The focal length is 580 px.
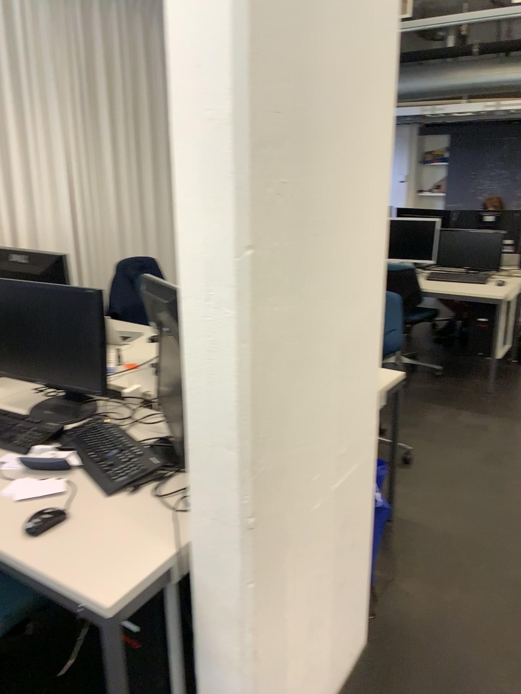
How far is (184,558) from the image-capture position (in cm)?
139

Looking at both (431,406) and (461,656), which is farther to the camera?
(431,406)

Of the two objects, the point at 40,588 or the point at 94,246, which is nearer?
the point at 40,588

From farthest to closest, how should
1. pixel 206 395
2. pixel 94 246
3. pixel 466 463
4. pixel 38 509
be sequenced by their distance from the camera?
pixel 94 246 > pixel 466 463 > pixel 38 509 > pixel 206 395

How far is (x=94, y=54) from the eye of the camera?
405 centimetres

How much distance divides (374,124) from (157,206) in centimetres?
359

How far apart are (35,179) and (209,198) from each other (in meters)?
3.19

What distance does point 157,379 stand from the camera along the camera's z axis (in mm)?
1926

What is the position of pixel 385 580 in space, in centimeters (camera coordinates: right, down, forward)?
(50, 96, 229)

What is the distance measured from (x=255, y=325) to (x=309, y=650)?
3.37 feet

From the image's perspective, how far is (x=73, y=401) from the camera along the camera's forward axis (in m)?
2.15

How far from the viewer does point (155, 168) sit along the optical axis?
4.74m

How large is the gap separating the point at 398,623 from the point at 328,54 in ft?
6.16

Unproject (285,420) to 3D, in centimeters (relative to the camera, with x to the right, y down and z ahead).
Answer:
(6, 18, 127)

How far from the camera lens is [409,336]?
4.72m

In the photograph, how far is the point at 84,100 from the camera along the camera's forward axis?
4023 mm

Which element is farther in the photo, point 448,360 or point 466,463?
point 448,360

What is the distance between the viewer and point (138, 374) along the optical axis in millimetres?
2523

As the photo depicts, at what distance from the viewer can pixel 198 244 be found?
3.50 feet

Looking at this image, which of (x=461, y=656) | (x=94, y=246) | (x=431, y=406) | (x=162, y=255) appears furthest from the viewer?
(x=162, y=255)

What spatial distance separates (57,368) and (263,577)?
43.0 inches

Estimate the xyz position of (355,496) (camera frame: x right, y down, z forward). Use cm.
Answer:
(29, 47, 173)

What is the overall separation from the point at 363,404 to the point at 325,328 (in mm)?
392
